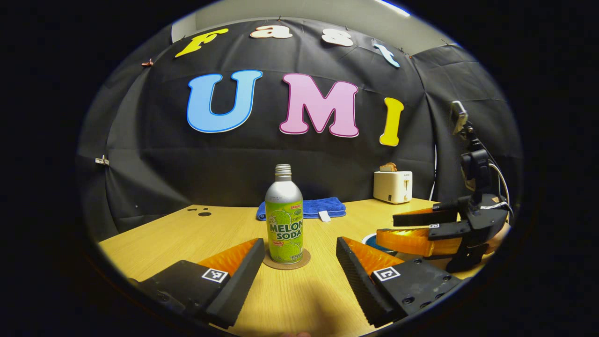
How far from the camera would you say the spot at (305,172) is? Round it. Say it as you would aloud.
Sixty-two centimetres.

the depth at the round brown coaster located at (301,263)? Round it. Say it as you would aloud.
Twenty-three centimetres.

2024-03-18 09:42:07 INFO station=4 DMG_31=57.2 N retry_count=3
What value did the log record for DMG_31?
The log recorded DMG_31 as 57.2 N.

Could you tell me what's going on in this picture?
A fisheye view shows a melon soda bottle on a wooden table between gripper fingers, with another gripper at the right, a toaster, a blue cloth and colourful letters on a black curtain behind.

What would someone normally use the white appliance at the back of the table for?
Toasting bread

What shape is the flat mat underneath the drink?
Round

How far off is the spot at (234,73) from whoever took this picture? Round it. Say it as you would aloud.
Forty-six centimetres.

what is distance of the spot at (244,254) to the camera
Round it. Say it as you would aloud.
Ten centimetres.

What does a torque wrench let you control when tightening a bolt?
How much torque is applied

